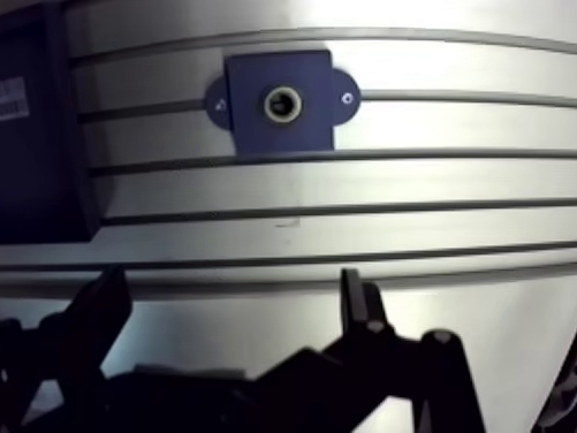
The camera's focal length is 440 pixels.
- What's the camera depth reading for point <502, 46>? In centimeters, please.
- 30.9 centimetres
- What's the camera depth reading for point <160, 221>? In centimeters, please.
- 39.2 centimetres
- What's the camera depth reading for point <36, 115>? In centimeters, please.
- 33.6 centimetres
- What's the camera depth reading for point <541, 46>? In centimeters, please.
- 31.1 centimetres
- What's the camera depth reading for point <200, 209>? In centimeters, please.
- 38.2 centimetres
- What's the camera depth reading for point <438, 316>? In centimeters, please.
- 42.1 centimetres
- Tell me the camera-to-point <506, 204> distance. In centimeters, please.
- 37.8 centimetres
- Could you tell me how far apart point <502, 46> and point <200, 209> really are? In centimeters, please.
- 29.1 centimetres
